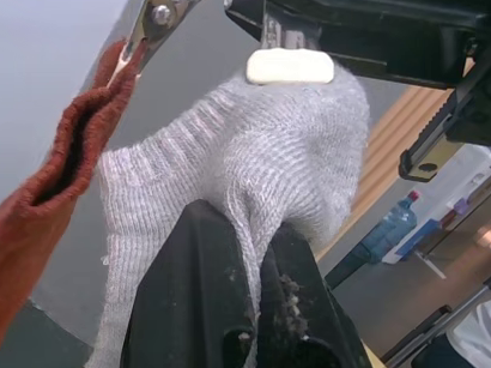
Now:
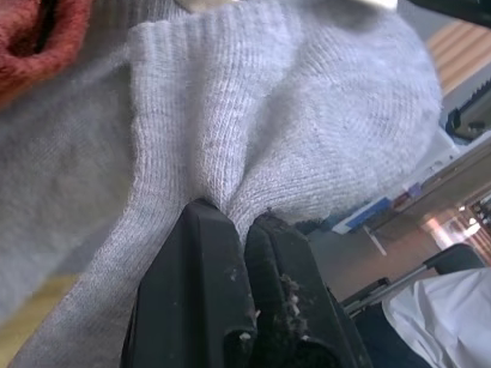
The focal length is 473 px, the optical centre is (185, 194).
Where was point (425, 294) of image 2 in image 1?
[490, 317]
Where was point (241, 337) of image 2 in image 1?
on the gripper
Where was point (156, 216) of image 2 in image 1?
hidden
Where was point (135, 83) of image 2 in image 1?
moved
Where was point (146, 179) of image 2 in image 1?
moved
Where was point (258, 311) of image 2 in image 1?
on the gripper
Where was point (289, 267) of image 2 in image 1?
on the gripper
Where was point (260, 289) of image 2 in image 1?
on the gripper
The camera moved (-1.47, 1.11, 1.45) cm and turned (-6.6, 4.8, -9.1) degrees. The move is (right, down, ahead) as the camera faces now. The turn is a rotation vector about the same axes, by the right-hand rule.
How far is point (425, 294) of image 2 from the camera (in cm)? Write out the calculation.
In image 1: (490, 317)
Lens distortion: too large to triangulate
Depth ≈ 99.5 cm
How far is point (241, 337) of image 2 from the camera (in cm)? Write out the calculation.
In image 1: it moves with the camera, so can't triangulate
Depth ≈ 6.0 cm
